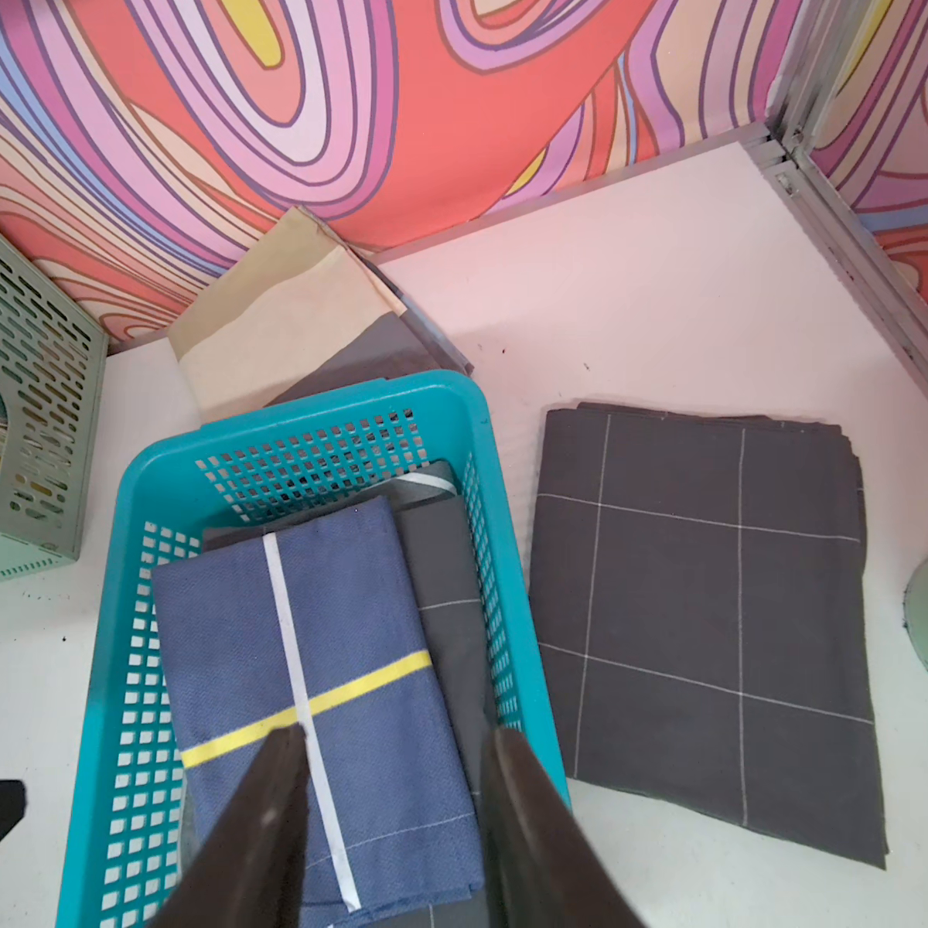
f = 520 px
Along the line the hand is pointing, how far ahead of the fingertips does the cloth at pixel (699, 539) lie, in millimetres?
around 241 mm
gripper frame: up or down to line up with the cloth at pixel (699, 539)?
down
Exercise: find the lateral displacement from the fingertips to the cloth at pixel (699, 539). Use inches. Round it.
right: 8 in
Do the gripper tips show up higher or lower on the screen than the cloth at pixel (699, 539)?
lower
